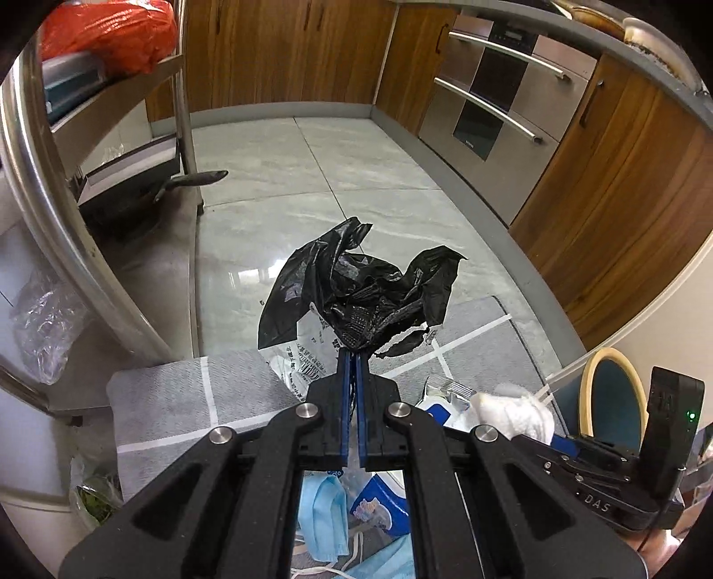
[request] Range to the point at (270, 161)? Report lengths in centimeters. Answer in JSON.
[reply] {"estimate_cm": 88.7}
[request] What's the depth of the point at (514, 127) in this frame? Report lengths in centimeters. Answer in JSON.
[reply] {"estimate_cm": 54.7}
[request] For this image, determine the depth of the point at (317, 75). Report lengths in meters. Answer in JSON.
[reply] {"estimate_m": 1.031}
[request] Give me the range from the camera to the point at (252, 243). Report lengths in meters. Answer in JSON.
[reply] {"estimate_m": 0.638}
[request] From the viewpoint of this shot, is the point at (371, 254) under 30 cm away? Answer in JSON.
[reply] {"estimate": false}
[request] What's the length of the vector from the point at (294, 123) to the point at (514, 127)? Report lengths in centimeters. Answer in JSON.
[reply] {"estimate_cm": 101.7}
